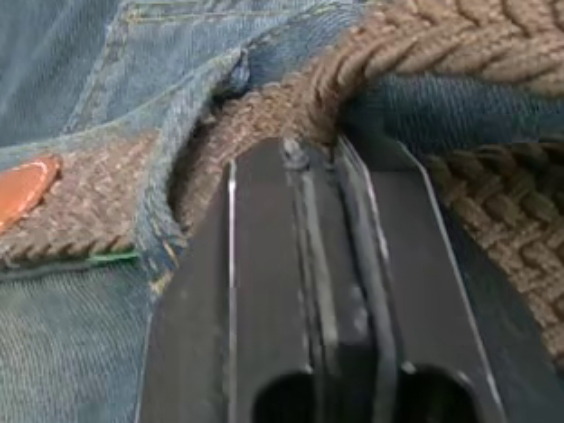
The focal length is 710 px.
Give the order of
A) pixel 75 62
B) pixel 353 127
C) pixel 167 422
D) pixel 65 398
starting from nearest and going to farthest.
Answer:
pixel 167 422
pixel 353 127
pixel 65 398
pixel 75 62

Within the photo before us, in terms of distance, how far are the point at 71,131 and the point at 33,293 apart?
0.186 feet

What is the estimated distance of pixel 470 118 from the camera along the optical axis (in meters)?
0.10

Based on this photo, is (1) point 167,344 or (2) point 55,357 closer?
(1) point 167,344

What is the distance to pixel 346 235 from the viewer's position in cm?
7.0

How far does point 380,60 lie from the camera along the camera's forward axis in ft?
0.24

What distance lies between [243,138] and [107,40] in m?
0.09

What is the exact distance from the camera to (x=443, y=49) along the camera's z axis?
6.9 cm

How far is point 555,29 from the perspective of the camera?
6.6 cm

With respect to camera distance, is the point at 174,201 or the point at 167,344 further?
the point at 174,201

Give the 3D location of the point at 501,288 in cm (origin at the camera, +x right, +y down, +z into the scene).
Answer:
(2.0, 0.7, 6.7)

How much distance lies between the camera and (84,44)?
0.19 meters

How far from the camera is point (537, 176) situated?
86 mm

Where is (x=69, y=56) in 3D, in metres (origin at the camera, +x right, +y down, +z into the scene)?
(-0.059, -0.043, 0.192)

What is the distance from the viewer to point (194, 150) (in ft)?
0.38

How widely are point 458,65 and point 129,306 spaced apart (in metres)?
0.07

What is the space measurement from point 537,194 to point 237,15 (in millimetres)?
91

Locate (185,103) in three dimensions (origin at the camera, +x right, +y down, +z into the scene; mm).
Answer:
(-17, -19, 124)

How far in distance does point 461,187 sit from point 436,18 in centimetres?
2.5

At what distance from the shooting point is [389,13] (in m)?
0.08

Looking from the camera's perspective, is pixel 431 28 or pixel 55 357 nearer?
pixel 431 28

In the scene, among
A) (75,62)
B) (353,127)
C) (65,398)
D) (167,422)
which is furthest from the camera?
(75,62)
